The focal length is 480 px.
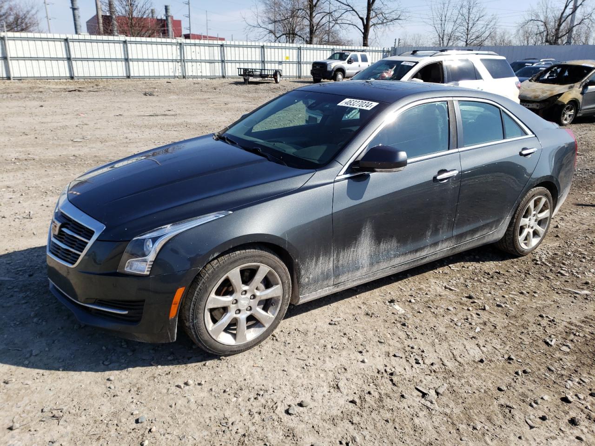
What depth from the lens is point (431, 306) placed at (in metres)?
4.03

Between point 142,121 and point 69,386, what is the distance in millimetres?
10791

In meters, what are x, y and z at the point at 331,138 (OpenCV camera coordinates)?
(0.27, -0.67, 3.79)

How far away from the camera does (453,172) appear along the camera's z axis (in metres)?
4.02

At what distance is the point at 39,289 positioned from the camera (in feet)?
13.0

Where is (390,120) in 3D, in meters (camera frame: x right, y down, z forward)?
(0.74, -0.82, 3.80)

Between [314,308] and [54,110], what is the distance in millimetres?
13594

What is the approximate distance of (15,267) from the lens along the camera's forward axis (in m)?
4.31

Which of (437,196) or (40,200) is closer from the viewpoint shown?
(437,196)

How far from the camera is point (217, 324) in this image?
3.08 meters

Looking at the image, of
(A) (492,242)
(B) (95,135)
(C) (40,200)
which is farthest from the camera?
(B) (95,135)

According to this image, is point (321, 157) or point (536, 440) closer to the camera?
point (536, 440)

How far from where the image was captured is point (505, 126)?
4.59 meters

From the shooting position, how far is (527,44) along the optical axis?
6494cm

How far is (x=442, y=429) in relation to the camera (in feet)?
8.88

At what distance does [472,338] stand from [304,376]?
137 centimetres

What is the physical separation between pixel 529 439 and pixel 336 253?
1.64 metres

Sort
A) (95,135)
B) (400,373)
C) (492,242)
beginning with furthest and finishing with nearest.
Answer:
1. (95,135)
2. (492,242)
3. (400,373)

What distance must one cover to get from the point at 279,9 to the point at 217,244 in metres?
53.6

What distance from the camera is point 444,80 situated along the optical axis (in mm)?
10594

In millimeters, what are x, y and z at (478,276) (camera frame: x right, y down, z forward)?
(1750, 514, 4637)

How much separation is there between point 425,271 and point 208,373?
8.14 ft
